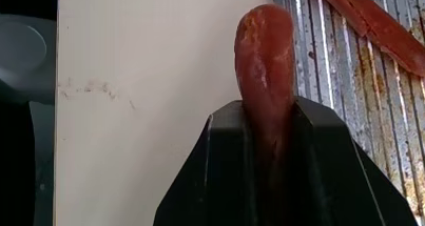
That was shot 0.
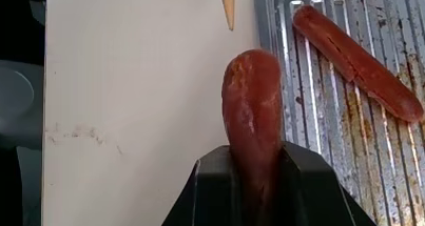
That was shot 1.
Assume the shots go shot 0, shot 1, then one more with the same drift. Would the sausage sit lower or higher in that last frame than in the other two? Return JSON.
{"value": "lower"}
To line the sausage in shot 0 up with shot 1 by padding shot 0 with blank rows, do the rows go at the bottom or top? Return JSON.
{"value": "top"}
